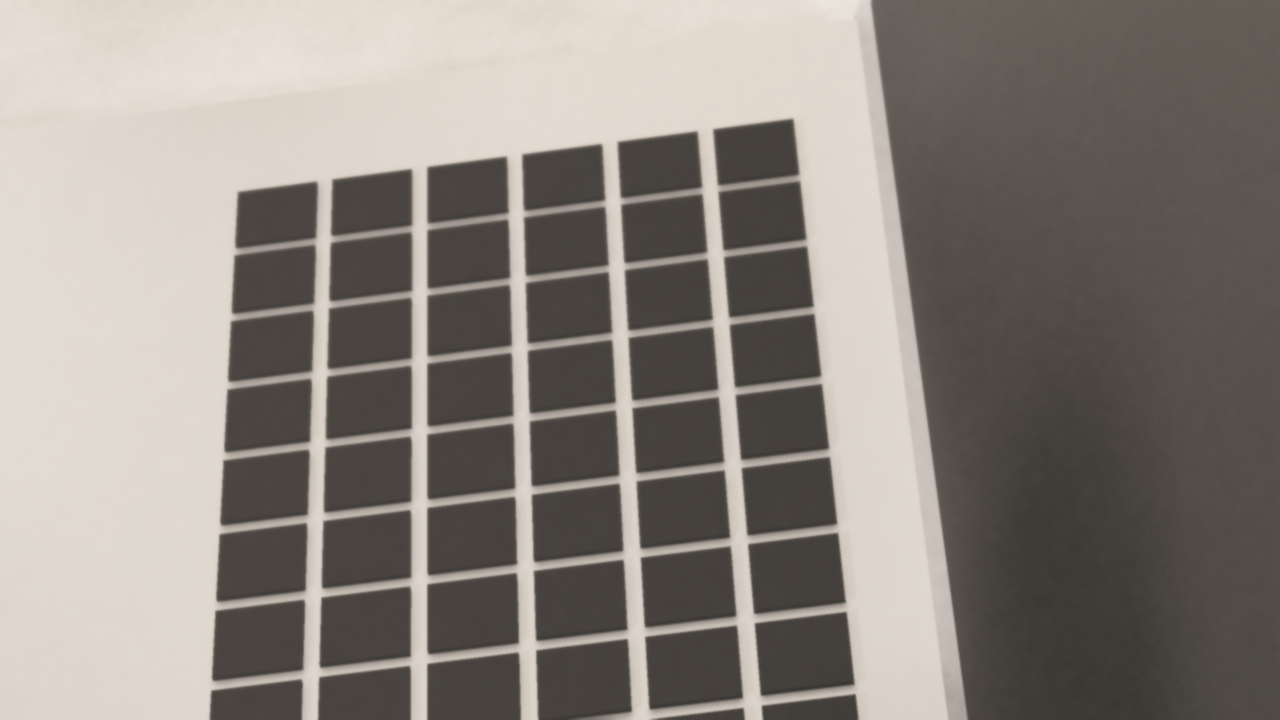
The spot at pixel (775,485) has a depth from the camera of 27.5 inches.
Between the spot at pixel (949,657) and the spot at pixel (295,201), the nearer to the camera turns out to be the spot at pixel (949,657).
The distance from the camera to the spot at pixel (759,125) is 30.3 inches.
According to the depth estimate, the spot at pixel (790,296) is 28.9 inches from the camera.
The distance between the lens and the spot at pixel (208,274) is 30.0 inches.
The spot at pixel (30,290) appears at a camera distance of 30.2 inches.
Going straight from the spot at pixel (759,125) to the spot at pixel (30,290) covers 5.8 inches.
